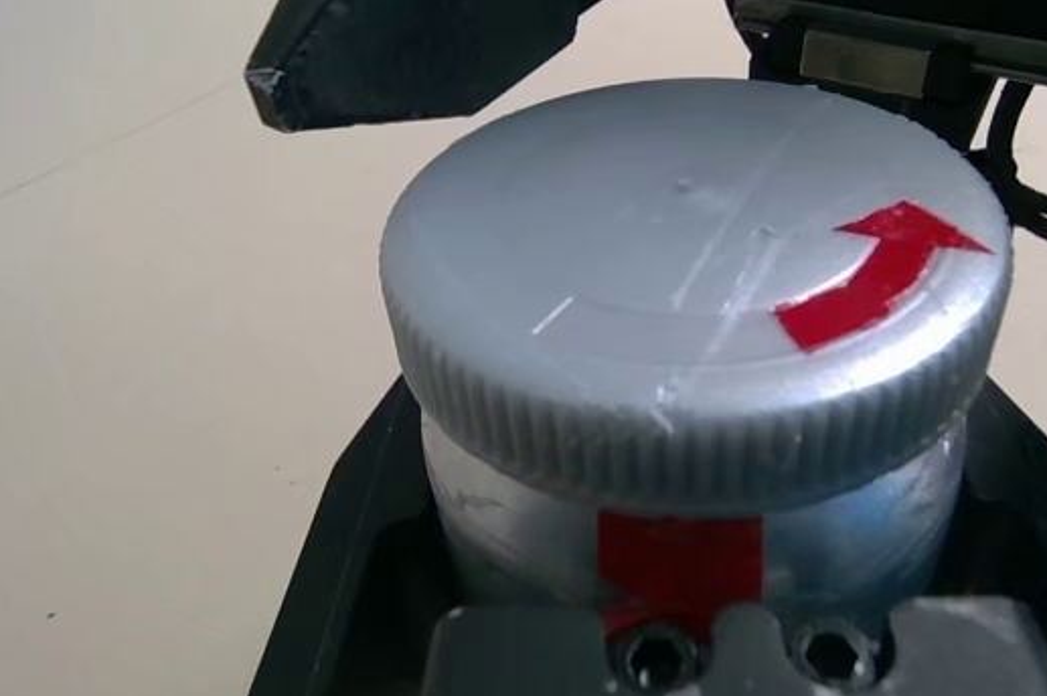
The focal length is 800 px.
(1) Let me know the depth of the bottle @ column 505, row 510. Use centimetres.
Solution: Maybe 7.3cm.
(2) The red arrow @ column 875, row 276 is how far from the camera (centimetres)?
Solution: The depth is 7.0cm.
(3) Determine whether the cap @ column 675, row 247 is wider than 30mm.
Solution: Yes
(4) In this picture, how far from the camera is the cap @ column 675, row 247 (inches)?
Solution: Around 2.9in.
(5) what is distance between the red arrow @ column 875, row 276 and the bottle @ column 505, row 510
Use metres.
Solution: Approximately 0.039m.
